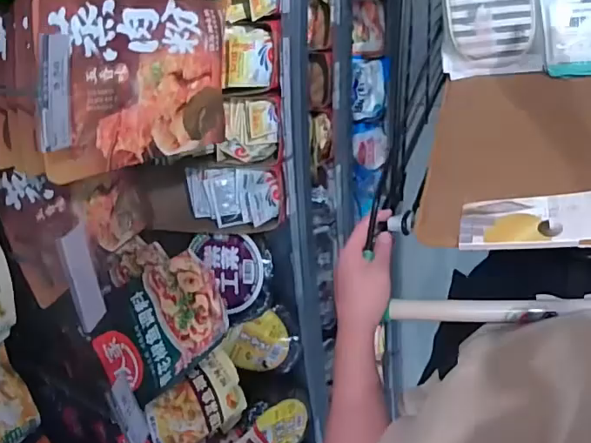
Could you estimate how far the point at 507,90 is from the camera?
0.789m

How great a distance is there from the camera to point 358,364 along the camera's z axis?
56.9 cm

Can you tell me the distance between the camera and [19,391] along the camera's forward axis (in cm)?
62.8

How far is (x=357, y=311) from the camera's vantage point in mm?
600

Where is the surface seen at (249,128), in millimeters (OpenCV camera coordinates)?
(-79, -151, 883)

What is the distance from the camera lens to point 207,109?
0.647m

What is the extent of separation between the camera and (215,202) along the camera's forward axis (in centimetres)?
95.3

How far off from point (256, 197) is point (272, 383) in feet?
1.277

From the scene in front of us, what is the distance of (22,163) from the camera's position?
533mm

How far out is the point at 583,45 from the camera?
0.741m

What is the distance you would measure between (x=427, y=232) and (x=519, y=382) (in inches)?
9.07

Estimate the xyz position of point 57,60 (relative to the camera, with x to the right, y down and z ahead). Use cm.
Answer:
(-22.2, -12.8, 43.3)

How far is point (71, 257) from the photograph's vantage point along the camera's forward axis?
0.485m

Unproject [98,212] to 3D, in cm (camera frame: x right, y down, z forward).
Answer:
(-28.0, -0.3, 71.8)
